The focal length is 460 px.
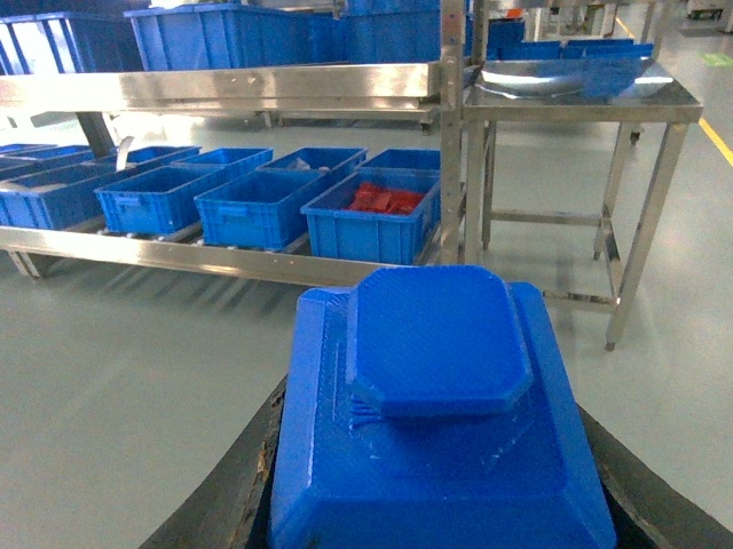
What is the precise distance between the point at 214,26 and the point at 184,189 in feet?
2.27

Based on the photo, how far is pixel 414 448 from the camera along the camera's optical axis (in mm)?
65

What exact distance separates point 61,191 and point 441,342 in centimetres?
207.9

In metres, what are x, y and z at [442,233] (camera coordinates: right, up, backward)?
(0.199, 0.156, -1.392)

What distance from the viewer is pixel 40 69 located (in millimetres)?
1338

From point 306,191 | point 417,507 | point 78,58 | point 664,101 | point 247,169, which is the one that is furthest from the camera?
point 247,169

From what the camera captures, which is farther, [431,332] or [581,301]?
[581,301]

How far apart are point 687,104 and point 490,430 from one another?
4.242ft

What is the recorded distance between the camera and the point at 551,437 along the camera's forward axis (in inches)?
2.66

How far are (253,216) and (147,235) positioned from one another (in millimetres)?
508

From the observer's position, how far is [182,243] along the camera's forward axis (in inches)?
62.67

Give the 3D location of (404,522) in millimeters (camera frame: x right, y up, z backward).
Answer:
(4, -32, -62)

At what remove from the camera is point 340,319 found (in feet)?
0.27

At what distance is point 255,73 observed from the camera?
1.13 metres

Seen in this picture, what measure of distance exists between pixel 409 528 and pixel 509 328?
3.1 cm

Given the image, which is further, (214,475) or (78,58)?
(78,58)

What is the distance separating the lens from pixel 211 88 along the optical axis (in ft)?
3.90

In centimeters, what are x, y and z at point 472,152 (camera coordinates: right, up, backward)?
(26.2, 36.4, -126.2)

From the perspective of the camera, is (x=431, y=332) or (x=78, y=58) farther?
(x=78, y=58)

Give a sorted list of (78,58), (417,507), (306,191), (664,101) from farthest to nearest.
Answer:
1. (306,191)
2. (78,58)
3. (664,101)
4. (417,507)

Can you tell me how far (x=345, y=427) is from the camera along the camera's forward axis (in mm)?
68

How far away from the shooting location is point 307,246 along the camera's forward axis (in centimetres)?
154.8

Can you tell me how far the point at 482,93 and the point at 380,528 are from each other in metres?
1.40
